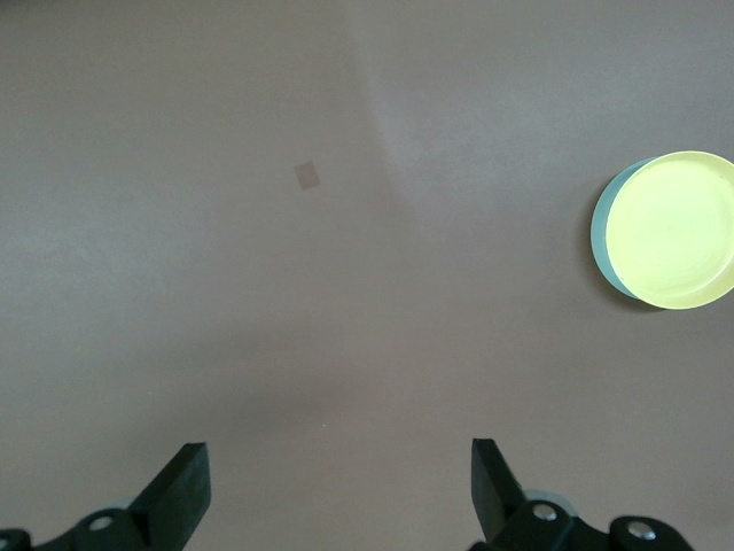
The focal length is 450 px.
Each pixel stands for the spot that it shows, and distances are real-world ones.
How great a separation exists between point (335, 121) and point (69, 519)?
0.626m

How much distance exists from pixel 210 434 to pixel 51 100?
1.494ft

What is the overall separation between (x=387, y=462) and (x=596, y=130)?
49.5 cm

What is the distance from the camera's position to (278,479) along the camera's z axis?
58.3 centimetres

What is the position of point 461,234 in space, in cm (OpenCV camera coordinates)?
(11.3, -5.7, 55.1)

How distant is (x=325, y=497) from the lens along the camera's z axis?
0.587 meters

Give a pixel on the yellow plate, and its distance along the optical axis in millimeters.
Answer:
[673,230], 549 millimeters

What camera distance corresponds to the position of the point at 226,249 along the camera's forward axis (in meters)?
0.551

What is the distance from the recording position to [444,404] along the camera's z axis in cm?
57.4

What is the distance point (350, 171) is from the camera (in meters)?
0.542

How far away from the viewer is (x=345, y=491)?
0.586 metres

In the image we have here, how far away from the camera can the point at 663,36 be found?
52.8 centimetres

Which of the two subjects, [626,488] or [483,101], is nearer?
[483,101]

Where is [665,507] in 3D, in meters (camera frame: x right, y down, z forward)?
(0.396, 0.305, 0.592)

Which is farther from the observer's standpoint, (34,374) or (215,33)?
(34,374)

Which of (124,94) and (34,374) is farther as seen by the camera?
(34,374)

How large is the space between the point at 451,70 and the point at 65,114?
18.43 inches

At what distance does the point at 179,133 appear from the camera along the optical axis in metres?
0.536
